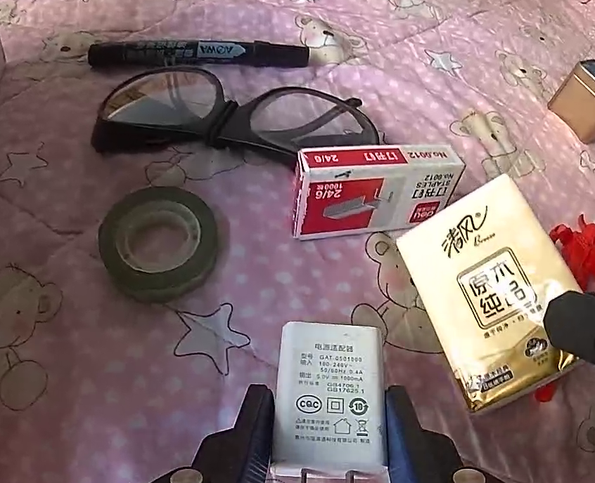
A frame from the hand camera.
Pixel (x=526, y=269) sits 13 centimeters from the camera.
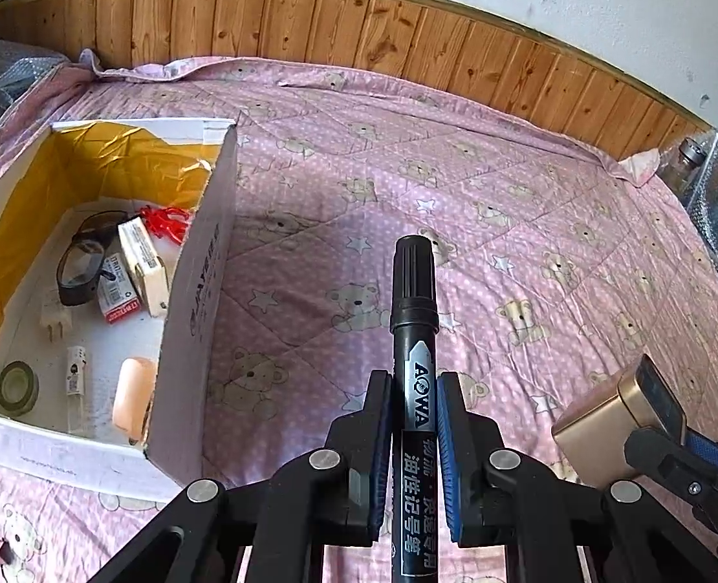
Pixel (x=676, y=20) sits 47 centimeters from the camera.
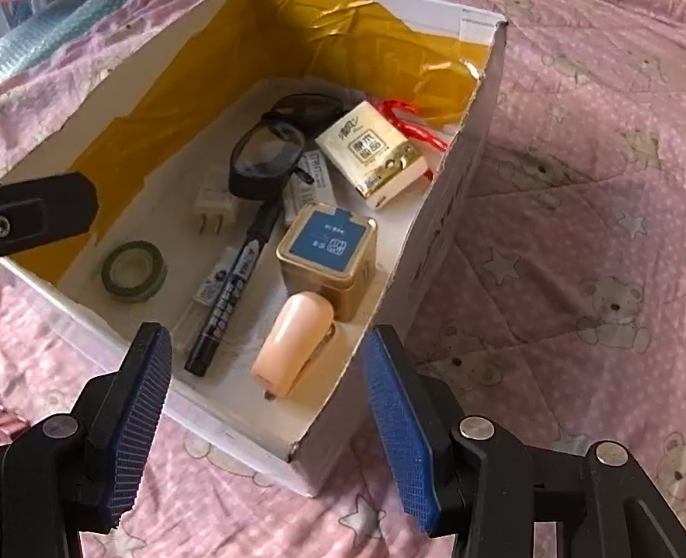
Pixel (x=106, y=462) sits 7 centimeters from the camera.
